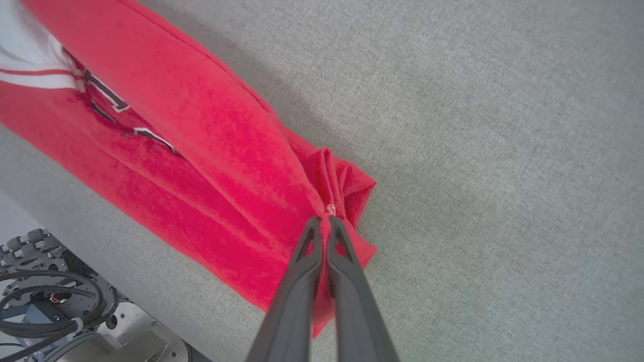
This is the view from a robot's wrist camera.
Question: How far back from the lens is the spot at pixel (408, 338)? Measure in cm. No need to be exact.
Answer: 18 cm

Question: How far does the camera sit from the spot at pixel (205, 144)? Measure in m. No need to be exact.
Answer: 0.14 m

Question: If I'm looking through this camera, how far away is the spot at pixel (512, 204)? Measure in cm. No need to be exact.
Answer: 17 cm

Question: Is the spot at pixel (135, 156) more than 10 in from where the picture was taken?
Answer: no

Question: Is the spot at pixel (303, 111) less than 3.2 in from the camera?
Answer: no

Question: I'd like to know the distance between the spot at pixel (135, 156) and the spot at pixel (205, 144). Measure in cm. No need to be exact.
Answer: 8 cm

